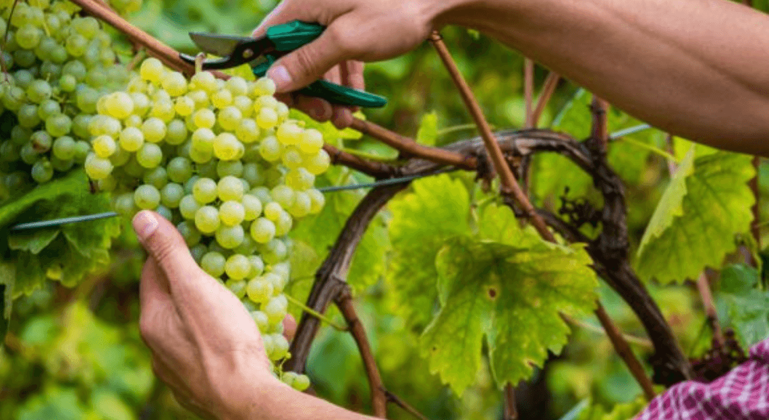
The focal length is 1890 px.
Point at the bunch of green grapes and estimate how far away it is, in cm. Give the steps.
Position in the image: (214, 178)
Endpoints: (138, 75), (307, 383)
Size in pixels = √((307 - 138)² + (383 - 75)²) = 351 px
Real size ≈ 27.4 cm
Depth = focal length · real size / size in pixels = 1890 · 27.4 / 351 = 147.5 cm
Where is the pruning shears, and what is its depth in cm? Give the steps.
Position in the image: (274, 52)
Endpoints: (190, 33), (385, 99)
Size in pixels = √((385 - 190)² + (99 - 33)²) = 206 px
Real size ≈ 17.0 cm
Depth = focal length · real size / size in pixels = 1890 · 17.0 / 206 = 156.0 cm
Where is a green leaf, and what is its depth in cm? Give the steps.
Position in the image: (504, 306)
Endpoints: (426, 354), (587, 255)
Size in pixels = √((587 - 426)² + (354 - 255)²) = 189 px
Real size ≈ 18.8 cm
Depth = focal length · real size / size in pixels = 1890 · 18.8 / 189 = 188.0 cm
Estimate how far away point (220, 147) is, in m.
1.439
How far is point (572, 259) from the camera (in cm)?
181.8
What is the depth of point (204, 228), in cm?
144.4
